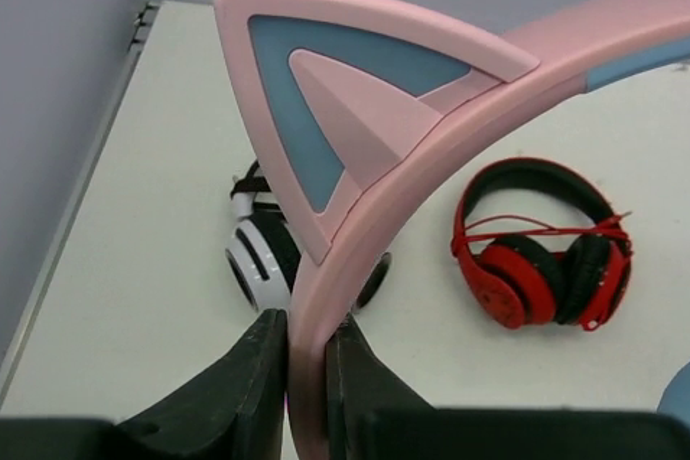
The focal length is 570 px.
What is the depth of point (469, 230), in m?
0.58
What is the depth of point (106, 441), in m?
0.04
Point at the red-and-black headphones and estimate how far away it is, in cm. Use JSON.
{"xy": [524, 284], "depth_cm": 48.1}
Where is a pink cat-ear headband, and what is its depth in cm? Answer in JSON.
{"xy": [371, 94], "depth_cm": 9.9}
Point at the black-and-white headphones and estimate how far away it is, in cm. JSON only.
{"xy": [261, 251], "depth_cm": 48.0}
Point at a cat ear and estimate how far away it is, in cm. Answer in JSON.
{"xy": [345, 75], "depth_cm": 9.8}
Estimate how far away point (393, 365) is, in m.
0.54
